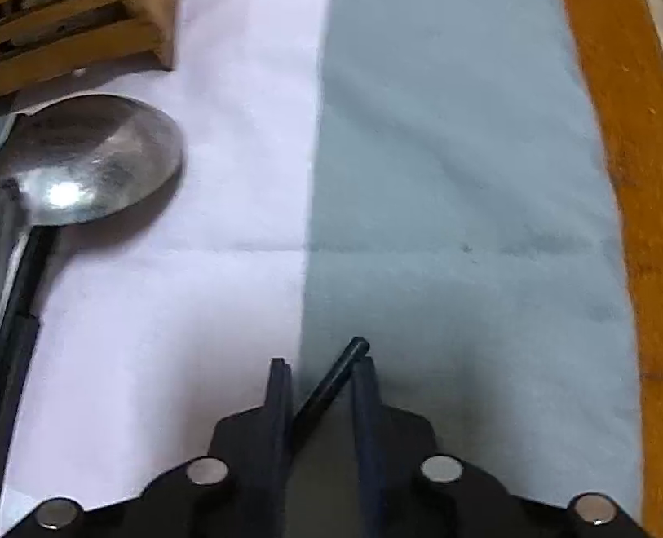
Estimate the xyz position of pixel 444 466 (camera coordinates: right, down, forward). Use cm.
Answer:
(1.9, 3.3, 7.7)

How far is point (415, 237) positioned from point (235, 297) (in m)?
0.053

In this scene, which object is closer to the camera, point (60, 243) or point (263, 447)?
point (263, 447)

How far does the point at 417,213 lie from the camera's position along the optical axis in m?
0.138

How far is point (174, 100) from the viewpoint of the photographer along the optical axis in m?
0.160

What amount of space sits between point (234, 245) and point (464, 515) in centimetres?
10.0

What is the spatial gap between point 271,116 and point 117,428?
106 mm

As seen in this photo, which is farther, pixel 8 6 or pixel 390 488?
pixel 8 6

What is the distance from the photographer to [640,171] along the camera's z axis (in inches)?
5.72

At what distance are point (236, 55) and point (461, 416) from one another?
13.5 centimetres

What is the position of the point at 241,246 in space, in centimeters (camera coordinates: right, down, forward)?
(-2.6, -0.6, 14.2)

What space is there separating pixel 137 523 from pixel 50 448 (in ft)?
0.302

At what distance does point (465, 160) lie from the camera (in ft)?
0.456

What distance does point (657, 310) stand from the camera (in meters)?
0.133

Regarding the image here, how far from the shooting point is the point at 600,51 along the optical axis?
15.9 centimetres

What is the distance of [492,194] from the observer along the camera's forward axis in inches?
5.34

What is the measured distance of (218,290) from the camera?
13.9 centimetres

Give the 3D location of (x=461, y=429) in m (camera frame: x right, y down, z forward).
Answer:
(0.033, 0.041, 0.121)

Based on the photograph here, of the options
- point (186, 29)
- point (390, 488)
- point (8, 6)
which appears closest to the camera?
point (390, 488)

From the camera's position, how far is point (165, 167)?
0.459 feet

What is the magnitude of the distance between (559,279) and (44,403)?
0.158 meters

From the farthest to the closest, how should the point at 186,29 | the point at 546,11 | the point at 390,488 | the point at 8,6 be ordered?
the point at 186,29 → the point at 546,11 → the point at 8,6 → the point at 390,488
